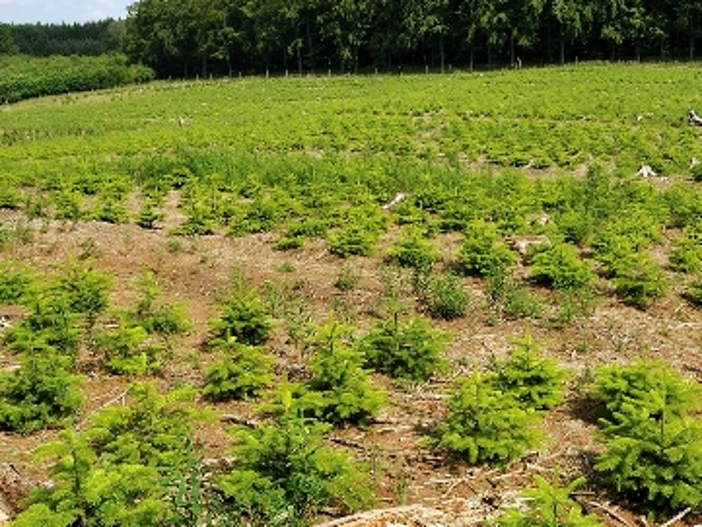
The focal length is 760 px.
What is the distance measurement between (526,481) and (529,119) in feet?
98.8

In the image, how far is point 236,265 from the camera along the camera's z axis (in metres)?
14.9

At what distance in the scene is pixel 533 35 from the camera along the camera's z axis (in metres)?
71.9

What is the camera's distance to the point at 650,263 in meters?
11.6

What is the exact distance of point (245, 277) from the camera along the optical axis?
46.3 ft

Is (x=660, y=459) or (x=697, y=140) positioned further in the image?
(x=697, y=140)

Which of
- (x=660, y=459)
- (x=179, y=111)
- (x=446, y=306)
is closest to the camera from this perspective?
(x=660, y=459)

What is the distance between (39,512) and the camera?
6034 mm

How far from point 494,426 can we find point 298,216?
1118cm

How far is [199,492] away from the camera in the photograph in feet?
21.4

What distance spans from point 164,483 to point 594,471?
3730 millimetres

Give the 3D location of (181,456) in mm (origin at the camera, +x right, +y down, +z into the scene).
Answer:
(-1333, 1554, 6890)

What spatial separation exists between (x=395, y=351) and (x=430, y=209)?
852 centimetres

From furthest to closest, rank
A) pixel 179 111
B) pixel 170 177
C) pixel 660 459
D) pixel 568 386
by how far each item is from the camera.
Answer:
pixel 179 111
pixel 170 177
pixel 568 386
pixel 660 459

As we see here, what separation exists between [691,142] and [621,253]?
15131mm

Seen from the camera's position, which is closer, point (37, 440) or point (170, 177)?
point (37, 440)

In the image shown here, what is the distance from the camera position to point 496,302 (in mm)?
11746

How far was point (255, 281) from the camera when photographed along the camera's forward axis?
13.9 m

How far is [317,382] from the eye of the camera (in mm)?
8425

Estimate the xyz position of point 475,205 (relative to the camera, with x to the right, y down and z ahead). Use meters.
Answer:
(2.86, -1.33, 16.89)

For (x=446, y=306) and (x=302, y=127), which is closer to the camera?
(x=446, y=306)

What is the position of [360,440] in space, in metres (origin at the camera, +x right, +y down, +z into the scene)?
(0.16, 1.78, 8.14)

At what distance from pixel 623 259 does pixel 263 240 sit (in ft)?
25.9
